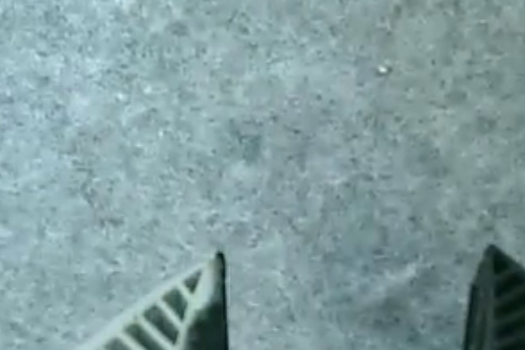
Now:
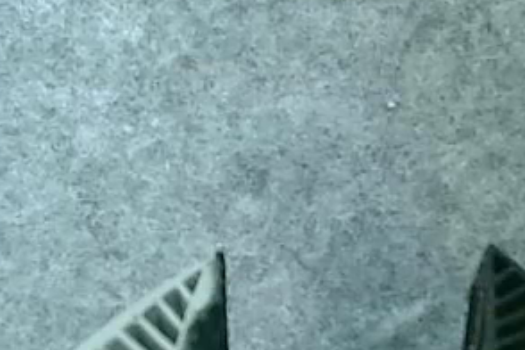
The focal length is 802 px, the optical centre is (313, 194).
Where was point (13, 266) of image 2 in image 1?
[10, 234]
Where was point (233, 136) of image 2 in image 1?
[225, 103]
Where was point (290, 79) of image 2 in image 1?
[282, 45]
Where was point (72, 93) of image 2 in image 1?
[65, 61]
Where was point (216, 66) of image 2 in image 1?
[208, 33]
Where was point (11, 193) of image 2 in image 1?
[7, 162]
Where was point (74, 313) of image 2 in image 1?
[72, 279]
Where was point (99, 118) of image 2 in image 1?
[92, 86]
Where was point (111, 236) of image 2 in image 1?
[106, 203]
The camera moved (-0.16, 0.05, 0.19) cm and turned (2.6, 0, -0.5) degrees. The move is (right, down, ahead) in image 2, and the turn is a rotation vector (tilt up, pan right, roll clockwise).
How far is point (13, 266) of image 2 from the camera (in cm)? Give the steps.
In image 1: (10, 234)
Lens distortion: small
Corrected for the turn = (10, 234) rotated by (-2.6, 0, 0.5) degrees = (9, 268)
Disparity in x = 9 - 13 = -4 px, too small to triangulate
Depth ≈ 16.8 cm
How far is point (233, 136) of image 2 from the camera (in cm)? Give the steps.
In image 1: (225, 103)
Lens distortion: small
Corrected for the turn = (225, 103) rotated by (-2.6, 0, 0.5) degrees = (226, 139)
Disparity in x = 226 - 233 = -7 px, too small to triangulate
Depth ≈ 17.1 cm
